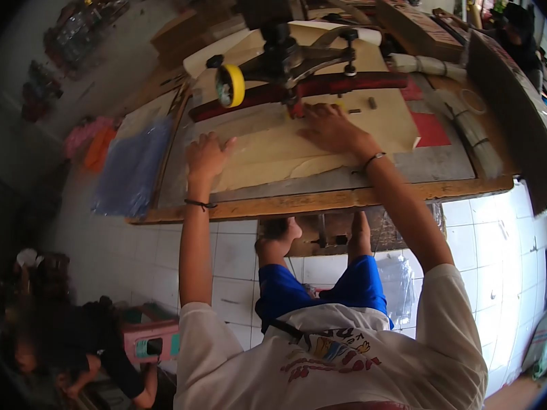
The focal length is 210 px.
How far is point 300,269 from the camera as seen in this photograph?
45.51 inches

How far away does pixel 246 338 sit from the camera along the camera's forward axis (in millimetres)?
1088

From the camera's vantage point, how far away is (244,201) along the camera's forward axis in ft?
1.344

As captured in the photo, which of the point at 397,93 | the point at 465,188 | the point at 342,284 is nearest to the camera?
the point at 465,188

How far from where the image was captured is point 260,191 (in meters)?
0.406

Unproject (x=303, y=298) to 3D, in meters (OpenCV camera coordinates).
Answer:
(0.087, 0.280, 0.583)

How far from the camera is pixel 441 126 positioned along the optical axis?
333mm

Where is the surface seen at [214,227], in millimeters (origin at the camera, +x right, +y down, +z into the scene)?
(-404, 157, 1388)

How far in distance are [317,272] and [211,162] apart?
0.952 meters

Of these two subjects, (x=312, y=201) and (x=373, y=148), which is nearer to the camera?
(x=373, y=148)

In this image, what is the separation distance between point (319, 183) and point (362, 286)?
0.355 meters

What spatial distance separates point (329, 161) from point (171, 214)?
36.9 cm

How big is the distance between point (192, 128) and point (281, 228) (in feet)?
2.726

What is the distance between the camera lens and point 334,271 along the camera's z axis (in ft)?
3.681

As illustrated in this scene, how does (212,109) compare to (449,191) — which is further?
(212,109)

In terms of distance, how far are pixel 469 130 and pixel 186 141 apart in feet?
2.325

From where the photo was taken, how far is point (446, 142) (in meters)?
0.319

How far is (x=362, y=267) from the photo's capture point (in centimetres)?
59.9

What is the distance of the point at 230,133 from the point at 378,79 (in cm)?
35.4

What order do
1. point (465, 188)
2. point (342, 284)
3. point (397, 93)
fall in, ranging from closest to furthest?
point (465, 188)
point (397, 93)
point (342, 284)

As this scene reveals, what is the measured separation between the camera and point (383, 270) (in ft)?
3.303

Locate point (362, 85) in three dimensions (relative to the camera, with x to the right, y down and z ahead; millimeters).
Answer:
(178, -239, 343)
